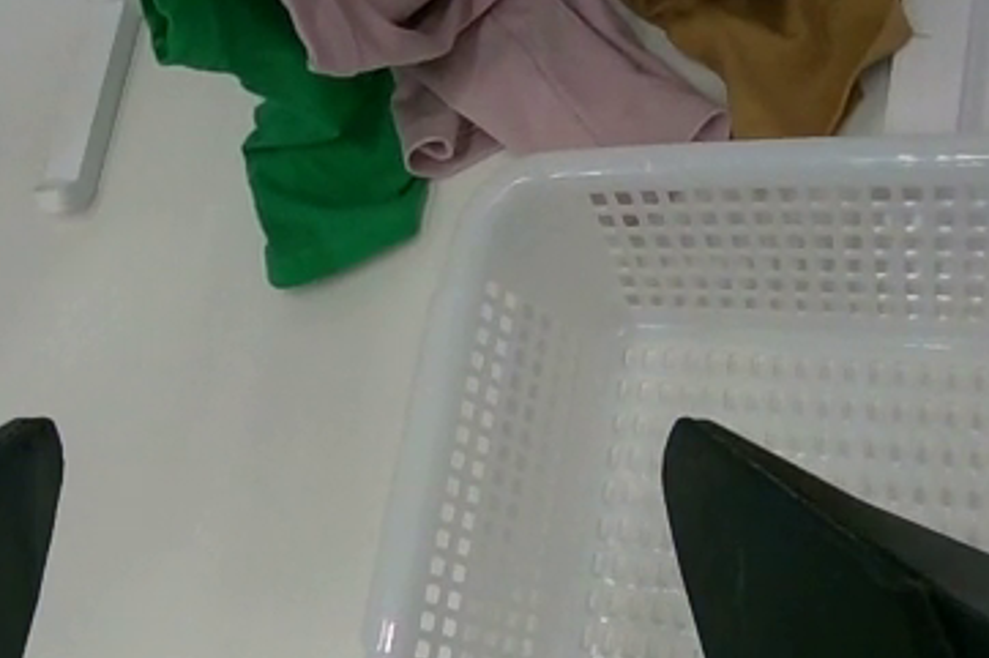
Question: Suppose you drive the end effector forward by 20 inches. Would you still come up short of the green cloth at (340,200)? True or false?
Answer: False

Question: Suppose you drive the end effector forward by 3 inches. Would you still come up short of the white basket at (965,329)? True or false?
Answer: True

Question: Tell me whether the green cloth is left or right of the end effector.
Answer: Left

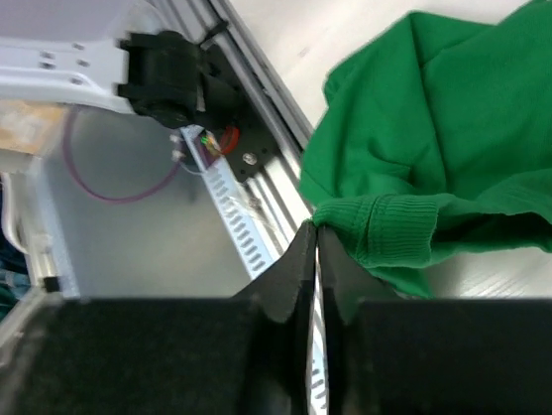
Question: Suppose you drive the end effector forward by 20 inches. Would you still come up short of the green cloth at (463,132)? True or false?
Answer: False

Question: Tell me whether the green cloth at (463,132) is left or right of the end effector.
Answer: Right

